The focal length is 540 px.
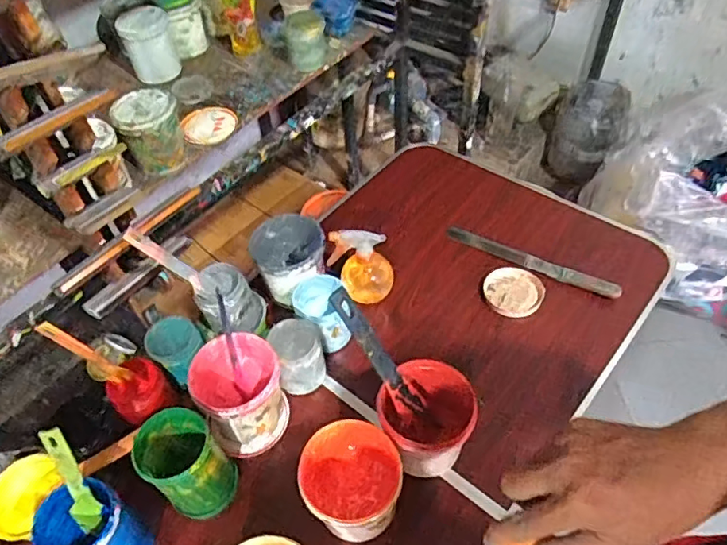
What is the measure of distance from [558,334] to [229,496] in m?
0.578

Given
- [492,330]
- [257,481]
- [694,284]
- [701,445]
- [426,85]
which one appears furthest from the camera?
[426,85]

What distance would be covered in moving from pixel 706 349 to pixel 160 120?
5.438ft

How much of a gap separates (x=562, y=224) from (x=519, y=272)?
0.144 m

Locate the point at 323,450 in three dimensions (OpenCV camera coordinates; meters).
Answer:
(-0.053, 0.236, 0.712)

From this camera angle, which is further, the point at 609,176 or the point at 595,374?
the point at 609,176

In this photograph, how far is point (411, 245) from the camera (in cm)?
103.6

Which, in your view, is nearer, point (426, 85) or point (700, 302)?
point (700, 302)

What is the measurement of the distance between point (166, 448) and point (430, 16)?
1.110 m

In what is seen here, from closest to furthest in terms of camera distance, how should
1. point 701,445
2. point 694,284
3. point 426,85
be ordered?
point 701,445 < point 694,284 < point 426,85

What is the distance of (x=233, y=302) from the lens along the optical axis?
2.711 ft

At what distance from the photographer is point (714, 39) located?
1.701 m

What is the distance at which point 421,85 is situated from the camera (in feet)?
6.802

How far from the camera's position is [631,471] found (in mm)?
356

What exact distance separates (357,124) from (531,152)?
2.148 feet

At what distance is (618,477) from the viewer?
35.4 cm

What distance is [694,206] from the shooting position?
1397 millimetres

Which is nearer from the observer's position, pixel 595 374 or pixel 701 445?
pixel 701 445

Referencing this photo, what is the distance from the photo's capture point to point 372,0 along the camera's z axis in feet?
4.549

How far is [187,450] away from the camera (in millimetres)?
753

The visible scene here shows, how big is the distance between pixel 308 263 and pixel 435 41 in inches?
29.11

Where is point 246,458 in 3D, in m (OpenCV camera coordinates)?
(-0.178, 0.283, 0.814)

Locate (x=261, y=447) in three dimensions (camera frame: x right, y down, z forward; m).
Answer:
(-0.156, 0.269, 0.821)
